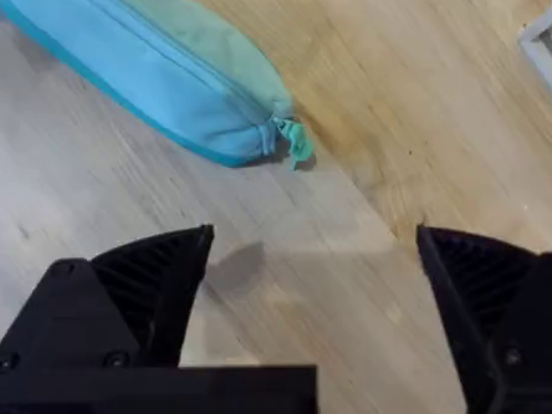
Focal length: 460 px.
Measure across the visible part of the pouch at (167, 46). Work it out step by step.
Actual size ~ 8.7 cm
Endpoints: (124, 107), (197, 4)
Size in the image = sqrt((197 - 124)**2 + (107 - 4)**2) = 126 px
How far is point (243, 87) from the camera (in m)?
0.262
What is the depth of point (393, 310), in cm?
34.3
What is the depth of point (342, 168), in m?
0.349
